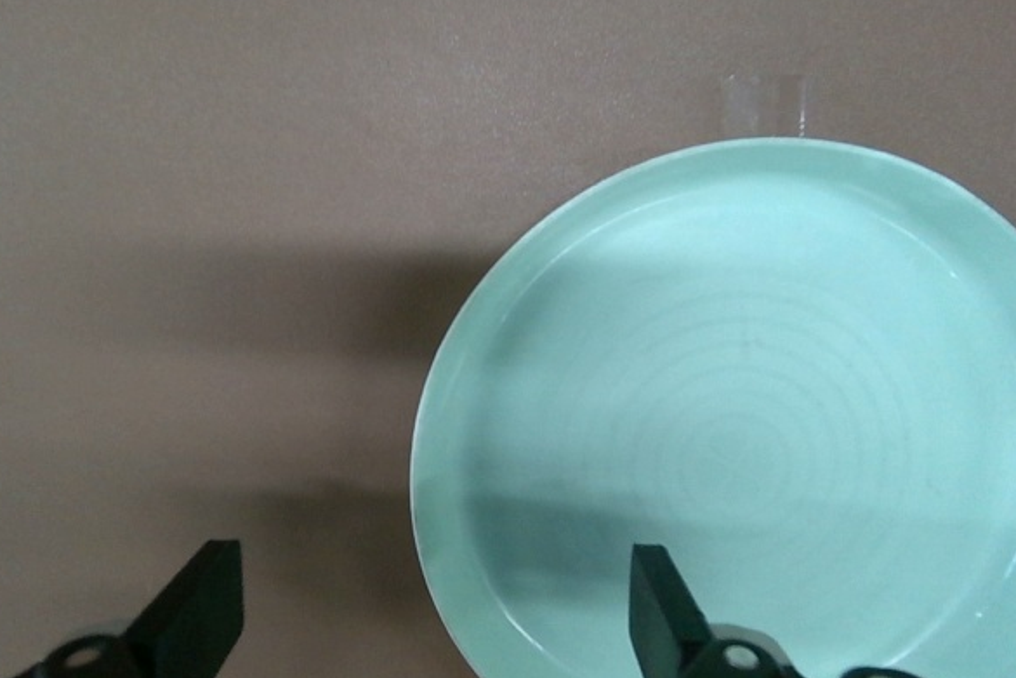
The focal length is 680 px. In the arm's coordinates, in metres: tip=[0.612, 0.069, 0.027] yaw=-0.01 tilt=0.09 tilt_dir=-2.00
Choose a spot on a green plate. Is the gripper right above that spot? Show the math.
Green plate: pixel (749, 358)
Where the gripper would land: (446, 511)
Offset right in the image ≈ 0.086 m
Offset up in the image ≈ 0.041 m
Image right, in the arm's axes = (cos(yaw), sin(yaw)) = (cos(-0.01), sin(-0.01)) = (1.000, -0.010)
Image up, in the arm's axes = (-sin(yaw), cos(yaw)) = (0.010, 1.000)
Move = offset right × image right + offset up × image up = 0.086 × (1.000, -0.010) + 0.041 × (0.010, 1.000) = (0.086, 0.040) m
New position = tip + move = (0.612, 0.069) + (0.086, 0.040) = (0.698, 0.109) m
Length of the move = √(0.086² + 0.040²) = 0.095 m
Lined up (within 0.02 m)? 0.095 ≥ 0.02, so no
